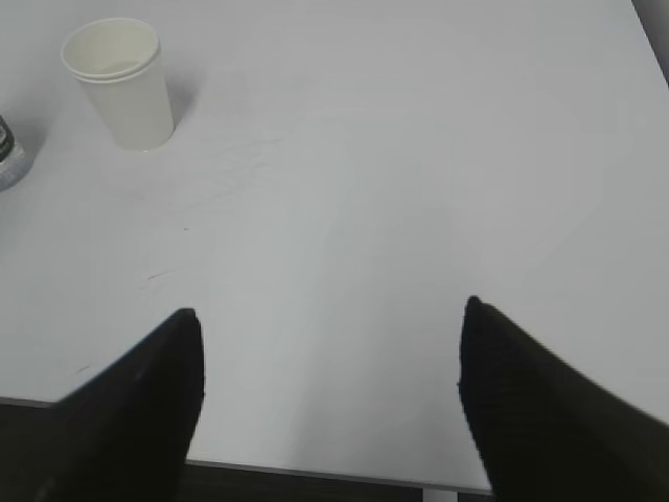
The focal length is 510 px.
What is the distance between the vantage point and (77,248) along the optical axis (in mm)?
392

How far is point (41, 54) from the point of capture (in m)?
0.518

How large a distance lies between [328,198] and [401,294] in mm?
103

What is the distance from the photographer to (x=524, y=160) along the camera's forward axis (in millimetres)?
448

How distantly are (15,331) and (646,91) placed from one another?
1.891 feet

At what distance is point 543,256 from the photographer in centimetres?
39.4

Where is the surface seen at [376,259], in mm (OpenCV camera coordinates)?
(30, 21, 390)

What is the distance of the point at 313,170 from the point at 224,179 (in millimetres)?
75

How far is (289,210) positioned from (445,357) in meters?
0.166

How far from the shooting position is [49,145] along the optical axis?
449mm

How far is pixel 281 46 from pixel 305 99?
8.4cm

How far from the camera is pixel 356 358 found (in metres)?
0.347

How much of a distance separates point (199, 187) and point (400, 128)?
18.7 centimetres

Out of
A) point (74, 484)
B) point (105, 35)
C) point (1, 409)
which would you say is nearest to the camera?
point (74, 484)

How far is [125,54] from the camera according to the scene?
421 millimetres

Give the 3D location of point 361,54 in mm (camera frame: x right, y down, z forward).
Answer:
(25, -181, 527)

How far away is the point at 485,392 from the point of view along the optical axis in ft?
0.352

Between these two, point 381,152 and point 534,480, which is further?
point 381,152

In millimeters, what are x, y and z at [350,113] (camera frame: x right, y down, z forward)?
(13, -111, 479)

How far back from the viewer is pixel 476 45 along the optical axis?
53.8 cm

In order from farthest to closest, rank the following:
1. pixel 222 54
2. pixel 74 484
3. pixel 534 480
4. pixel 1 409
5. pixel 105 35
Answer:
pixel 222 54
pixel 105 35
pixel 1 409
pixel 534 480
pixel 74 484

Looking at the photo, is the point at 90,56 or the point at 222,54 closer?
the point at 90,56

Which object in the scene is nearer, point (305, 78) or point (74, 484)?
point (74, 484)
